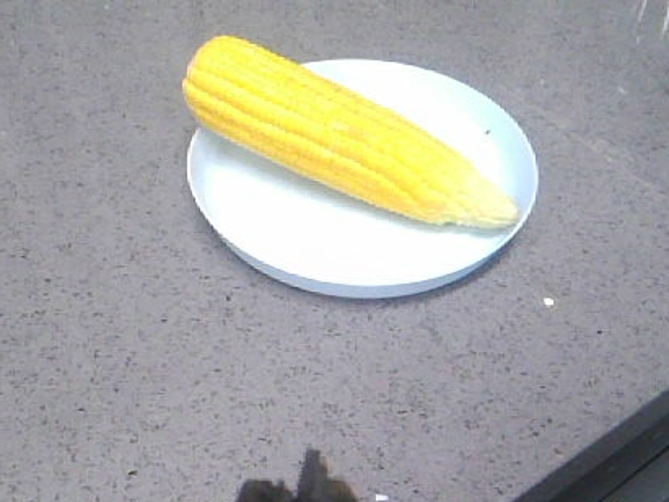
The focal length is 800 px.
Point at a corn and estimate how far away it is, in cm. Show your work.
Position in the image: (249, 93)
Endpoints: (189, 64), (509, 224)
Apparent size = sqrt((509 - 189)^2 + (224 - 64)^2) = 358 px
Actual size: about 18.1 cm
Depth = focal length * actual size / apparent size = 800 * 18.1 / 358 = 40.4 cm
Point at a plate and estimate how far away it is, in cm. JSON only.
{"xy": [306, 235], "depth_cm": 41.0}
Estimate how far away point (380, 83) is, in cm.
48.0
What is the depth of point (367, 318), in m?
0.381
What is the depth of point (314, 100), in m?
0.396
